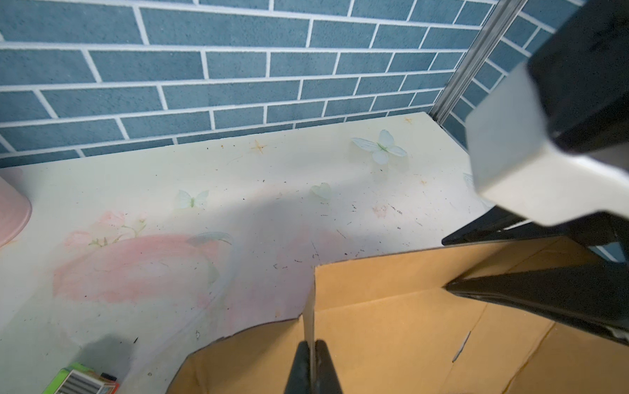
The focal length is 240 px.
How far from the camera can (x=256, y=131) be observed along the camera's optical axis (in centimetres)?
46.2

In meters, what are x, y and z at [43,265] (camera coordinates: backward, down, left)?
(-0.249, 0.069, 0.297)

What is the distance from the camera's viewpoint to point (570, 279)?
0.095m

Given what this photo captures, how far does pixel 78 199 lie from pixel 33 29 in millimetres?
173

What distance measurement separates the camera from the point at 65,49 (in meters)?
0.270

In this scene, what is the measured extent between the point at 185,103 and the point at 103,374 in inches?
12.87

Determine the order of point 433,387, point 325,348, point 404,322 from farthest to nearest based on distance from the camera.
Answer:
point 433,387
point 404,322
point 325,348

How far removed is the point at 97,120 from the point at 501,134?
447 millimetres

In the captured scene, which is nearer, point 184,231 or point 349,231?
point 184,231

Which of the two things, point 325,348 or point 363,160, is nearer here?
point 325,348

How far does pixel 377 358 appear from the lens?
16.5 centimetres

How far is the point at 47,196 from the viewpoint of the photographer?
296 mm

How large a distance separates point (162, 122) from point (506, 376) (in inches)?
20.07

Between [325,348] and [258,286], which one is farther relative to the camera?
[258,286]

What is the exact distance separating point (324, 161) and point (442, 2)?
334mm

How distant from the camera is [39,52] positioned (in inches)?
10.30

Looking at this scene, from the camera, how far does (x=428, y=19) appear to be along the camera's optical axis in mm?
461

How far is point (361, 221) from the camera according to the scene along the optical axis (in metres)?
0.378

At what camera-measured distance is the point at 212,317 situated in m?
0.252

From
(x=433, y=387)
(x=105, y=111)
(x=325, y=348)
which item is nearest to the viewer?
(x=325, y=348)

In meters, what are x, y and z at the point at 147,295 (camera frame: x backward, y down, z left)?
(-0.252, 0.102, 0.186)

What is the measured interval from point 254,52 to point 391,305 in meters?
0.364

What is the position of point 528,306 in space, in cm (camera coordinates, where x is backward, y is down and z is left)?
(-10.8, 4.7, -9.8)
